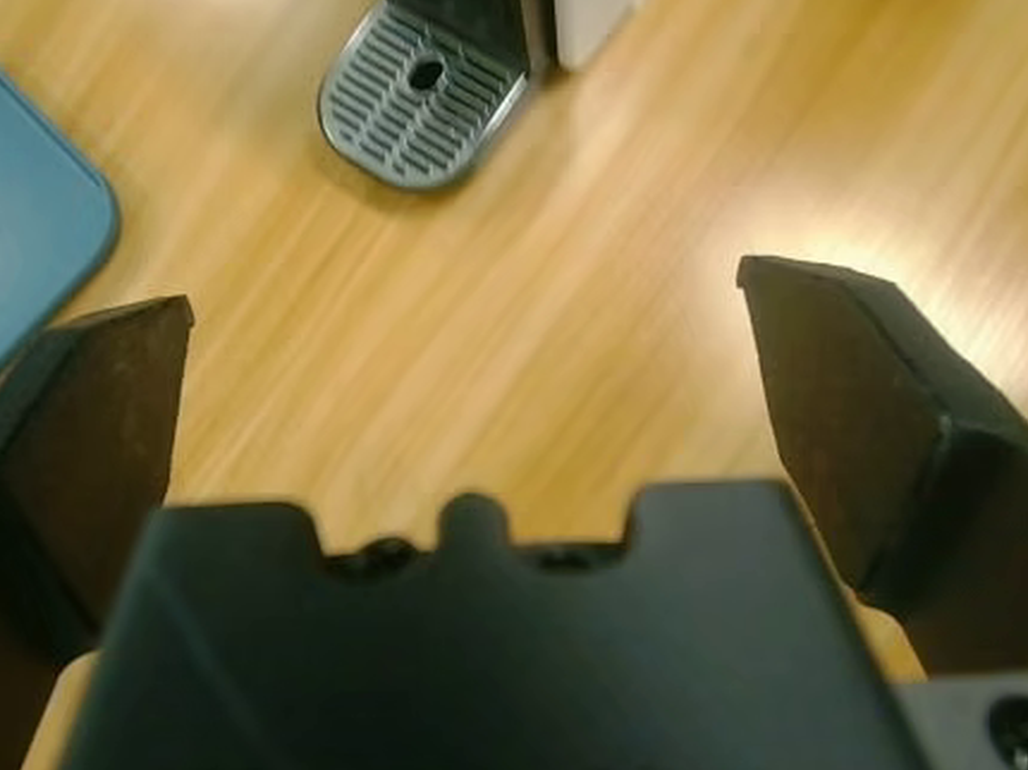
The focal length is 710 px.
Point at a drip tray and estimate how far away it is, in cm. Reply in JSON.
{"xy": [414, 99], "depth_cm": 32.4}
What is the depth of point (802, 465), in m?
0.104
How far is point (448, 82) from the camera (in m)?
0.323
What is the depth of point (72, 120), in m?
0.381
